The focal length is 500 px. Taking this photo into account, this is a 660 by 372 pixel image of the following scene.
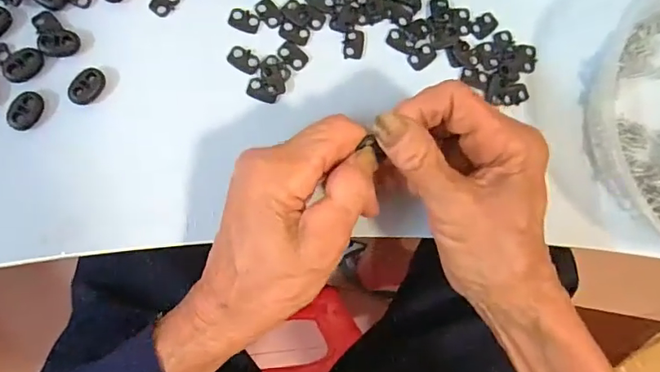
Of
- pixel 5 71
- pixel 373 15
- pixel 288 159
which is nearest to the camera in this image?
pixel 288 159

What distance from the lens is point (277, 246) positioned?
0.225 metres

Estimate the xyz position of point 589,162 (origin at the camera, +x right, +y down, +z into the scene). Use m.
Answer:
(0.163, -0.015, 0.326)

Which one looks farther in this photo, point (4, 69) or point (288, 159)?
point (4, 69)

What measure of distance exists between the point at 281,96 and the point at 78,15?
0.407 ft

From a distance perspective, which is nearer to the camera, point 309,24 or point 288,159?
point 288,159

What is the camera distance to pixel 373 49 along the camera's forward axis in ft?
1.010

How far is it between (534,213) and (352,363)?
11.88 inches

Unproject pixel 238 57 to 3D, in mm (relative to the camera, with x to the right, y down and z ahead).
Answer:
(-55, -76, 290)

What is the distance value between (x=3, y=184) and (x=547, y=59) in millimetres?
759

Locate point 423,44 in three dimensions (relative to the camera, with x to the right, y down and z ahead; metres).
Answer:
(0.058, -0.088, 0.314)

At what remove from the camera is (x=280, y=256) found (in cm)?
22.5

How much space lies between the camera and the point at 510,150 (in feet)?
0.794

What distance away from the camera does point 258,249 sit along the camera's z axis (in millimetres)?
225

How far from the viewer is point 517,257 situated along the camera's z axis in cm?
23.7

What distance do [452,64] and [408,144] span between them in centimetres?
10.4

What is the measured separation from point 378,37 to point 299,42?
0.164 feet

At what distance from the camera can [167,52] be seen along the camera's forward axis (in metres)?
0.281

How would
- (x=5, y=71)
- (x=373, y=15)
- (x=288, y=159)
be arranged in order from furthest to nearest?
(x=373, y=15) → (x=5, y=71) → (x=288, y=159)

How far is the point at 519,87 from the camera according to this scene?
32.2cm

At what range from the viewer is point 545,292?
24.6 centimetres

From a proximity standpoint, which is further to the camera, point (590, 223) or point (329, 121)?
point (590, 223)

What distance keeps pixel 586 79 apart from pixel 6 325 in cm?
101.9
